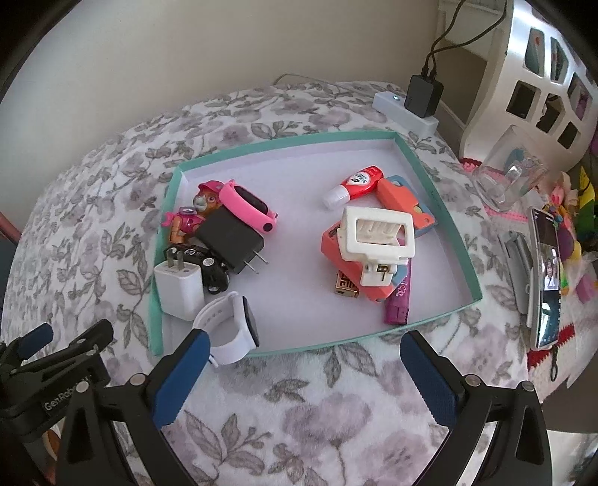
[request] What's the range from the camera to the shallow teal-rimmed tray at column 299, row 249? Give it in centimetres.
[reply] 21.6 centimetres
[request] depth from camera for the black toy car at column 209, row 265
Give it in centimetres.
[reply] 17.7 centimetres
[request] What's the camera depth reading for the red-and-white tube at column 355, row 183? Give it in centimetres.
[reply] 22.1 centimetres
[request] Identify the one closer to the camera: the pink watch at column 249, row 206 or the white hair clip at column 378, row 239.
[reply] The white hair clip
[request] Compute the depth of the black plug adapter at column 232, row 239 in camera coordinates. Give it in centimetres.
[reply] 18.9 centimetres
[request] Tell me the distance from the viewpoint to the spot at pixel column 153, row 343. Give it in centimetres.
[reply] 15.8 centimetres
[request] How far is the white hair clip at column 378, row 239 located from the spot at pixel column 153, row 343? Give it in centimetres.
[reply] 20.0 centimetres
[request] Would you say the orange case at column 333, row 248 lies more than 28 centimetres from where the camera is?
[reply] No
